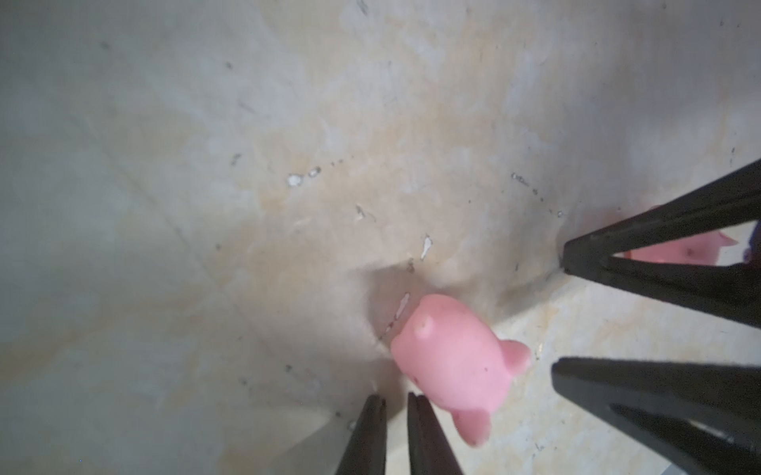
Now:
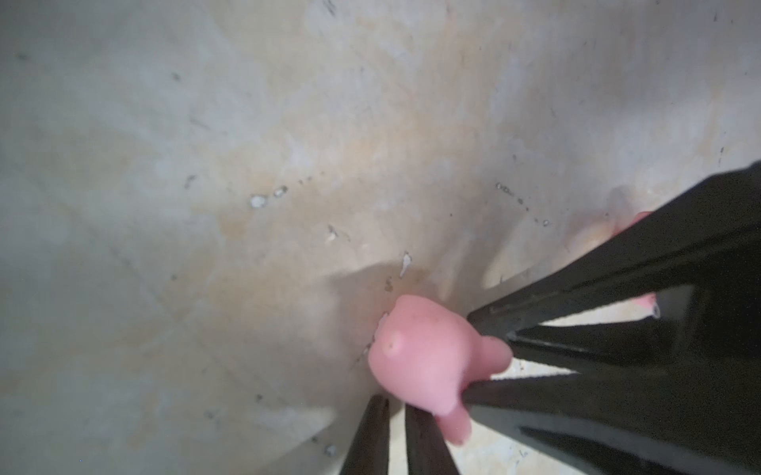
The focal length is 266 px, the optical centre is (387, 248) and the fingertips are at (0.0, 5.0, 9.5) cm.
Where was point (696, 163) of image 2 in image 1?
[708, 162]
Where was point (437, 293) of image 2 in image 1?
[456, 277]
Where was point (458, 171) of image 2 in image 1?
[476, 160]
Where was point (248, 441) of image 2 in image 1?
[276, 410]
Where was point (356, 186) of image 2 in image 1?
[382, 170]
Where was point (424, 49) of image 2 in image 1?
[446, 46]
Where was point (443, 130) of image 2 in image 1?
[462, 121]
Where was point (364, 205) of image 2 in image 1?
[389, 188]
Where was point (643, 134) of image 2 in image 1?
[654, 132]
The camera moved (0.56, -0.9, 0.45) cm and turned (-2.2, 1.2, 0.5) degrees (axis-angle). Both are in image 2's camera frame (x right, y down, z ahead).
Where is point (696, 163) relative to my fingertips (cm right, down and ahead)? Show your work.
In image 1: (708, 162)
Lens distortion: small
Without the rotation = (708, 162) rotated by (2.2, -1.2, -0.5) degrees = (698, 150)
Disparity in y = 150 - 163 = -13 px
Pixels from centre = 150 - 248 = -98 px
Depth = (focal length * move down - pixels from centre * move ahead) / disparity = (266 * (-0.9) - (-98) * 0.45) / (-13) = (-239.4 - (-44.1)) / (-13) = -195.3 / (-13) = 15.0 cm
Right of the camera: about 17.5 cm
Down from the camera: about -4.6 cm
Offset = (right, down, depth) - fingertips = (17.5, -4.6, 15.0) - (0.0, 5.0, 9.5) = (17.5, -9.6, 5.5) cm
Between the fingers? no
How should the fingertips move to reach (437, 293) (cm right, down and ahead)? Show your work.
In image 1: (456, 277)
Lens distortion: small
Without the rotation = (456, 277) rotated by (2.2, -1.2, -0.5) degrees = (450, 266)
Disparity in y = 266 - 293 = -27 px
Pixels from centre = 266 - 248 = 18 px
Depth = (focal length * move down - pixels from centre * move ahead) / disparity = (266 * (-0.9) - 18 * 0.45) / (-27) = (-239.4 - 8.1) / (-27) = -247.5 / (-27) = 9.2 cm
Right of the camera = (x - centre x) * depth / focal length = (437 - 387) * 9.2 / 266 = 1.7 cm
Down from the camera = (y - centre y) * depth / focal length = (293 - 248) * 9.2 / 266 = 1.6 cm
Offset = (right, down, depth) - fingertips = (1.7, 1.6, 9.2) - (0.0, 5.0, 9.5) = (1.7, -3.4, -0.3) cm
Between the fingers? no
